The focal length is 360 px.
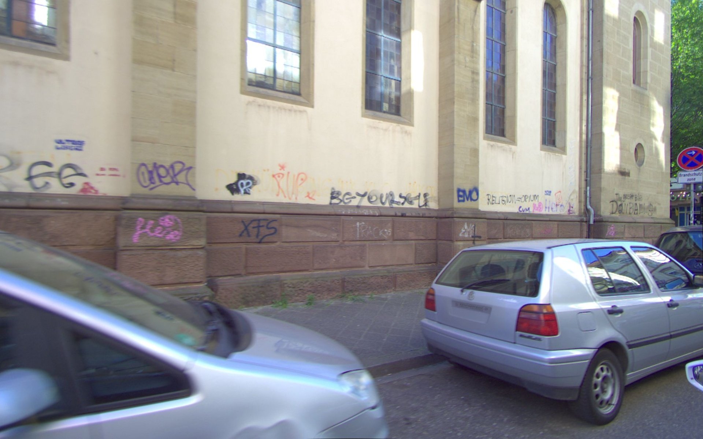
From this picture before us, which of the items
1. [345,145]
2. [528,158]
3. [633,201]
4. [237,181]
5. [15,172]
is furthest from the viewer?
[633,201]

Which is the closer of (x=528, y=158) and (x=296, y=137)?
(x=296, y=137)

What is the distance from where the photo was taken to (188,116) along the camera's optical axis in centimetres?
516

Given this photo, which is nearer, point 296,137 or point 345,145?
point 296,137

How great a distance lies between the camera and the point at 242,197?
19.9 ft

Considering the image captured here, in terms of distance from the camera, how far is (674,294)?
3.56 meters

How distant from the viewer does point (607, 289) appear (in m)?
3.16

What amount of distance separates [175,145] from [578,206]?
11386 millimetres

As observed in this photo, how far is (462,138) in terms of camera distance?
26.5 ft

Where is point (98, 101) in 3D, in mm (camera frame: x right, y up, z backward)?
(-3601, 1638, -5072)

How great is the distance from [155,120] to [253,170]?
1.66 m

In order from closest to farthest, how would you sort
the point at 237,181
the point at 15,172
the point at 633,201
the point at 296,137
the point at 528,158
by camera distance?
the point at 15,172
the point at 237,181
the point at 296,137
the point at 528,158
the point at 633,201

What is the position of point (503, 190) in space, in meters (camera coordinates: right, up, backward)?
(3.95, 0.80, -9.55)

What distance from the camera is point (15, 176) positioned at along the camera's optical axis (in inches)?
181

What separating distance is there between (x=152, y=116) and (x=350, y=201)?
361cm

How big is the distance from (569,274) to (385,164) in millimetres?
4989

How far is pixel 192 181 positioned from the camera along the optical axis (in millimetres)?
5675

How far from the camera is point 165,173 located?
198 inches

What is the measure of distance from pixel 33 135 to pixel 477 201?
8.51 metres

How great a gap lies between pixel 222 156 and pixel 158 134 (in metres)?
1.10

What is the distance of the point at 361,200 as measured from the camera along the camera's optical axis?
7.27 meters

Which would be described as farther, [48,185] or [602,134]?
[602,134]

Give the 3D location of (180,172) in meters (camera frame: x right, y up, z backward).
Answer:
(-2.48, 0.68, -5.15)
